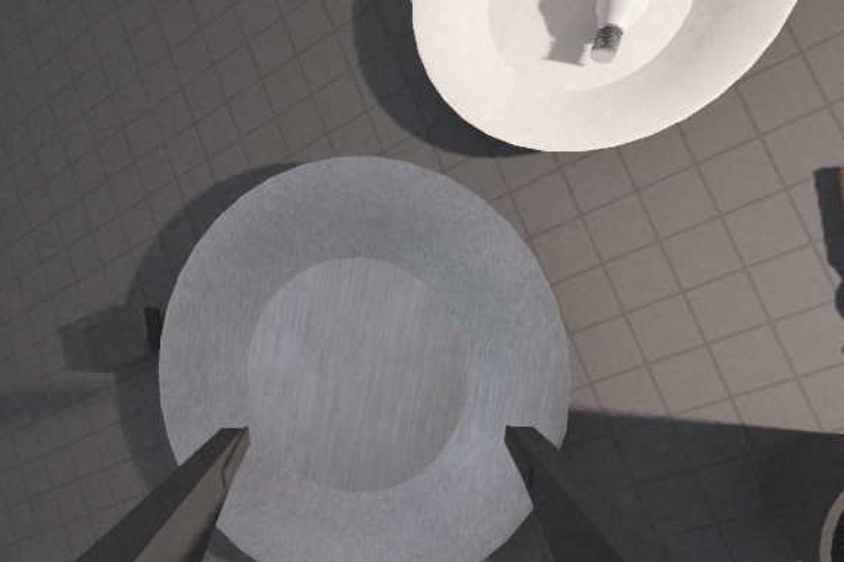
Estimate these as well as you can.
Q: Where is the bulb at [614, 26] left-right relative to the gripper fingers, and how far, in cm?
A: 11.1 centimeters to the right
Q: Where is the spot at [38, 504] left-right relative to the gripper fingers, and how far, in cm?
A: 26.3 centimeters to the left
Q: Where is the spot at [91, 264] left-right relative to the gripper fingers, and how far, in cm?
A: 21.0 centimeters to the left
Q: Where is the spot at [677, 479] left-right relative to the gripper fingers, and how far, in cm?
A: 14.8 centimeters to the right
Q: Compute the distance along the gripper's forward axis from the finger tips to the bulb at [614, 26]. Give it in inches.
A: Approx. 5.0 inches
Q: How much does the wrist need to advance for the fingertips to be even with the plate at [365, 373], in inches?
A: Approx. 5.1 inches
